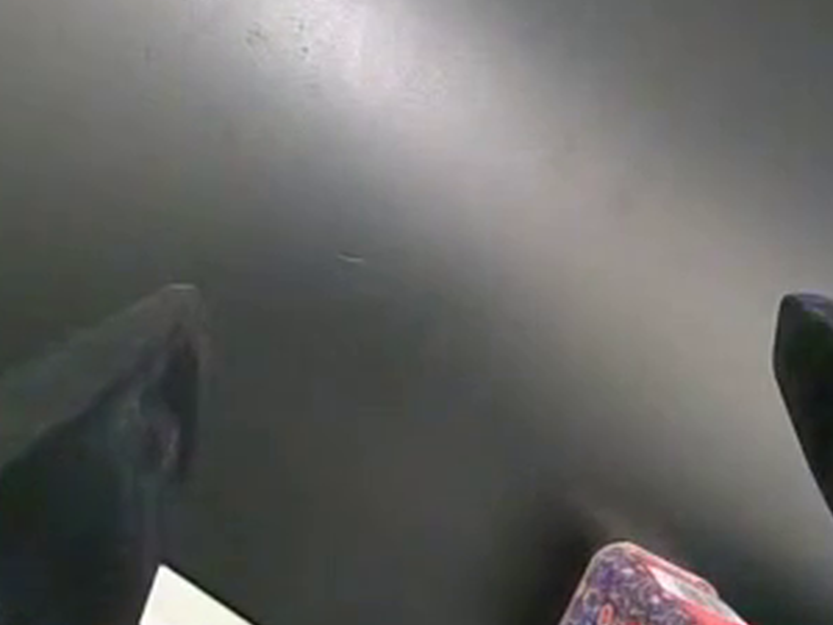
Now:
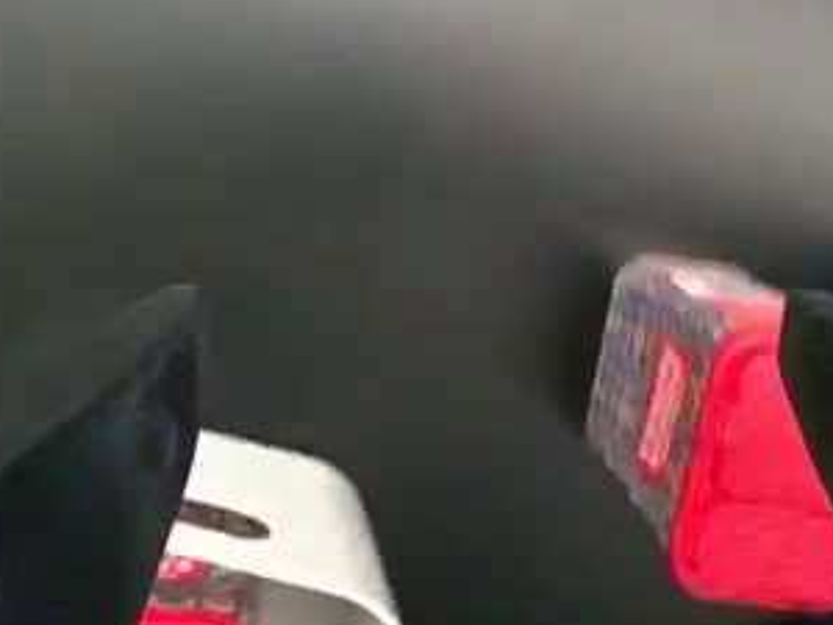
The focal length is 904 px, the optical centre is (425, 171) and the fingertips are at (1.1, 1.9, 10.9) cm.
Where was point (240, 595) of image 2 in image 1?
out of view
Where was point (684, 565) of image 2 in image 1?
out of view
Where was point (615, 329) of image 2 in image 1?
[583, 599]
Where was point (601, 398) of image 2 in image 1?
out of view
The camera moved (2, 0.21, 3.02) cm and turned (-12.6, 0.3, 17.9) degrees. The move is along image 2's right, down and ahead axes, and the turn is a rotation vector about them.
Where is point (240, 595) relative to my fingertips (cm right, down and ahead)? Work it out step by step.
Same point in image 1: out of view, so can't triangulate
Depth ≈ 21.2 cm
Right of the camera = (x − centre x) × depth ÷ focal length = (240 − 425) × 21.2 ÷ 904 = -4.3 cm
Down from the camera = (y − centre y) × depth ÷ focal length = (595 − 171) × 21.2 ÷ 904 = 9.9 cm
Offset = (right, down, depth) − fingertips = (-4.3, 9.9, 21.2) − (1.1, 1.9, 10.9) = (-5.4, 8.0, 10.3) cm
Between the fingers? no
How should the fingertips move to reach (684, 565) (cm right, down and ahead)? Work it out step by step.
Same point in image 1: out of view, so can't triangulate
Depth ≈ 21.2 cm
Right of the camera = (x − centre x) × depth ÷ focal length = (684 − 425) × 21.2 ÷ 904 = 6.1 cm
Down from the camera = (y − centre y) × depth ÷ focal length = (565 − 171) × 21.2 ÷ 904 = 9.2 cm
Offset = (right, down, depth) − fingertips = (6.1, 9.2, 21.2) − (1.1, 1.9, 10.9) = (5.0, 7.3, 10.3) cm
Between the fingers? no
